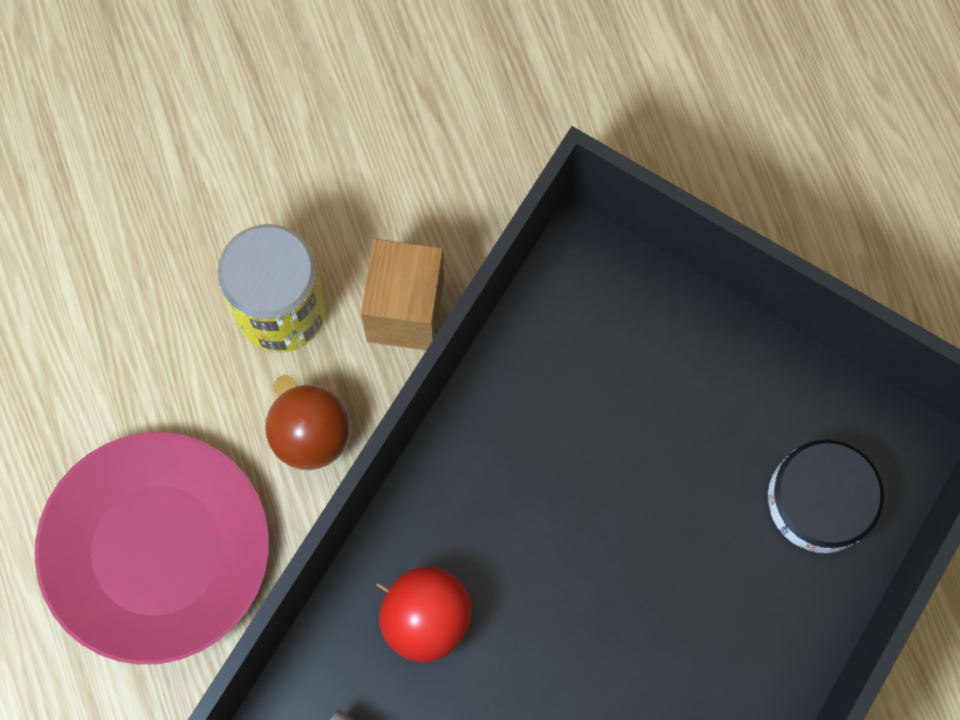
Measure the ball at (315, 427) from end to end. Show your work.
Physical size ≈ 6.5 cm
Opposite edges: (265, 427), (350, 427)
Apparent size = 350 − 265 = 85 px
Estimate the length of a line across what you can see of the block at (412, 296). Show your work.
Physical size ≈ 5.8 cm
Opposite edges: (365, 289), (440, 300)
Apparent size = √((440 − 365)² + (300 − 289)²) = 76 px
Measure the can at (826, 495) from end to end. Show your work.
Physical size ≈ 8.9 cm
Opposite edges: (786, 537), (866, 456)
Apparent size = √((866 − 786)² + (537 − 456)²) = 114 px
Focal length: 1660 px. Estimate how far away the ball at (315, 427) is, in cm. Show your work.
Distance from the camera = focal length × physical size ÷ apparent size = 1660 × 6.5 ÷ 85 = 126.9 cm
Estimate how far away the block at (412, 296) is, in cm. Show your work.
Distance from the camera = focal length × physical size ÷ apparent size = 1660 × 5.8 ÷ 76 = 126.7 cm
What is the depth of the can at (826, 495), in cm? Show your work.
Distance from the camera = focal length × physical size ÷ apparent size = 1660 × 8.9 ÷ 114 = 129.6 cm
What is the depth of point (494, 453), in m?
1.318
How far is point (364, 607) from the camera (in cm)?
128.6
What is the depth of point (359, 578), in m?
1.292
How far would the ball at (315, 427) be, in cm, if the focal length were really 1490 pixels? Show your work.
Distance from the camera = focal length × physical size ÷ apparent size = 1490 × 6.5 ÷ 85 = 113.9 cm
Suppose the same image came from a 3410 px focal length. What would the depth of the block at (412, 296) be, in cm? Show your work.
Distance from the camera = focal length × physical size ÷ apparent size = 3410 × 5.8 ÷ 76 = 260.2 cm
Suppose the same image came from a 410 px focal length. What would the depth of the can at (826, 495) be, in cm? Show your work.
Distance from the camera = focal length × physical size ÷ apparent size = 410 × 8.9 ÷ 114 = 32.0 cm
